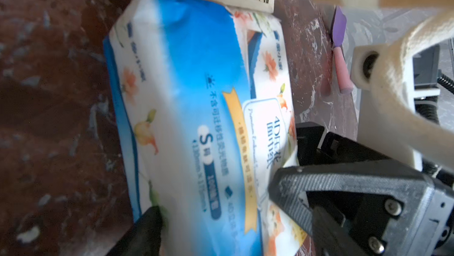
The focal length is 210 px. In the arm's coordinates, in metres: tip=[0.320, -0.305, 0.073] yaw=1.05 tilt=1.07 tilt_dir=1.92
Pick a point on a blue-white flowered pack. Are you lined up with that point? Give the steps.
Blue-white flowered pack: pixel (198, 58)
Spot straight below the gripper: (239, 217)
Gap right in the image ≈ -0.034 m
Gap up in the image ≈ 0.059 m
Image right, in the arm's axes = (cos(yaw), sin(yaw)) = (cos(1.05), sin(1.05)) = (0.498, 0.867)
Image up, in the arm's axes = (-sin(yaw), cos(yaw)) = (-0.867, 0.498)
Move = gap right × image right + gap up × image up = -0.034 × (0.498, 0.867) + 0.059 × (-0.867, 0.498) = (-0.068, 0.000) m
Goal = tip + move = (0.320, -0.305) + (-0.068, 0.000) = (0.252, -0.305) m
Length of the move = √((-0.068)² + 0.000²) = 0.068 m
Lined up (within 0.02 m)? 0.068 ≥ 0.02, so no
